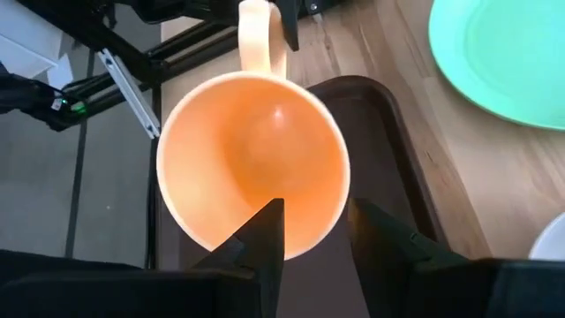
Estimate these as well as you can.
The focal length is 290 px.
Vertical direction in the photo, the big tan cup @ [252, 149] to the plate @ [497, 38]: up.
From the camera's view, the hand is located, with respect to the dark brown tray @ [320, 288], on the left.
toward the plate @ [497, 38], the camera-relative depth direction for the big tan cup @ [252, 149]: farther
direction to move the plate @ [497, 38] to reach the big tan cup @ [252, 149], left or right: left
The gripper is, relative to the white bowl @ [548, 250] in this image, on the left.
